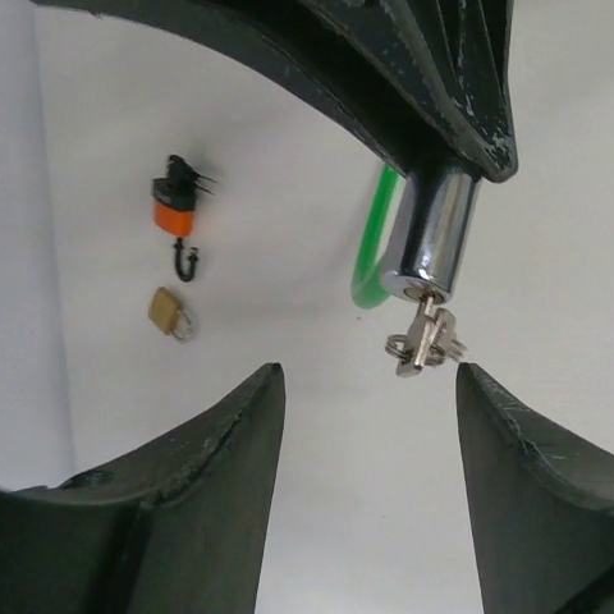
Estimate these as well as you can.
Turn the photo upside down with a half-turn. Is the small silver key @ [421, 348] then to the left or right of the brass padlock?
left
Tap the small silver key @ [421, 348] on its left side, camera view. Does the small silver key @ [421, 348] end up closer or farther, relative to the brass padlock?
farther
